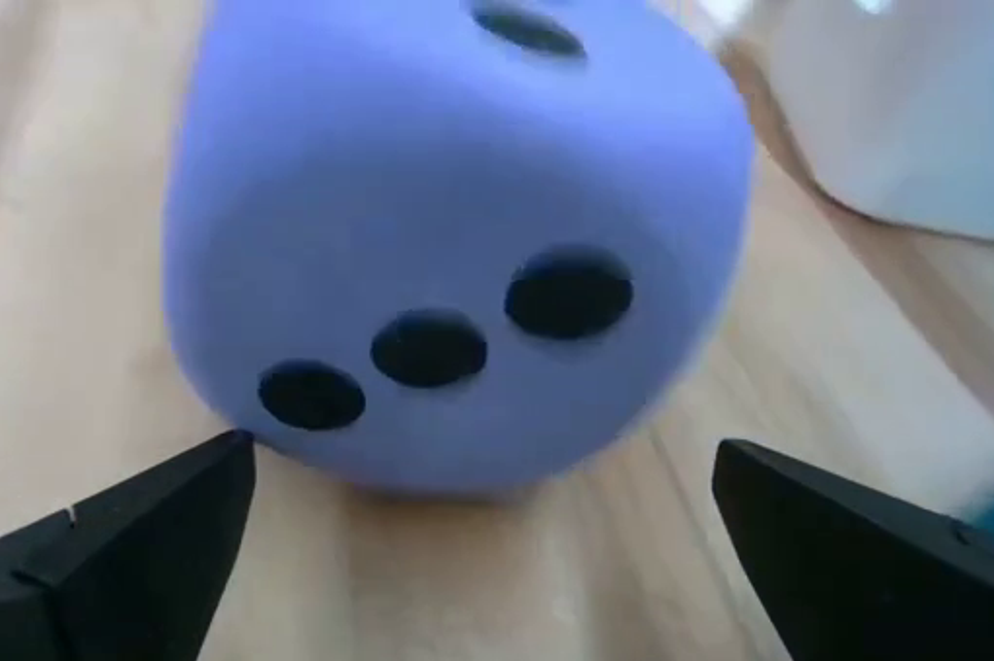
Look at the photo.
In the wrist cam, what up/down offset separates the end effector's pointing axis from the purple die?
Options: 0.048 m down | 0.048 m up
-> 0.048 m up
left/right distance from the fingertips to the purple die
Give it in m.
-> 0.007 m left.
